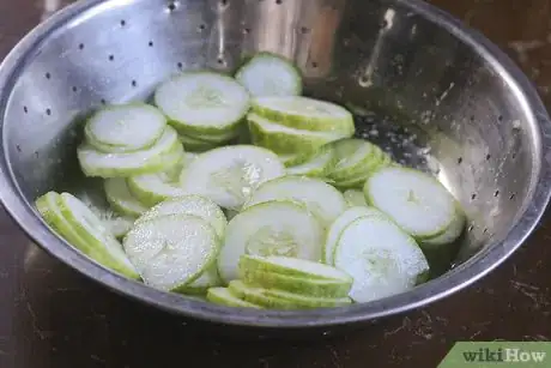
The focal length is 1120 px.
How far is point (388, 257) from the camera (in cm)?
50.8
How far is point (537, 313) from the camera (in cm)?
53.6
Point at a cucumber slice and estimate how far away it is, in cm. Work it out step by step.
Location: (297, 284)
Edge pixels: (241, 277), (349, 290)
Apparent span = sqrt((349 - 241)^2 + (290 - 277)^2) = 109 px
Physical span: about 4.4 cm
Distance from the camera = focal length * physical span / apparent span = 1120 * 4.4 / 109 = 45.2 cm
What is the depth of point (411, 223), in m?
0.55
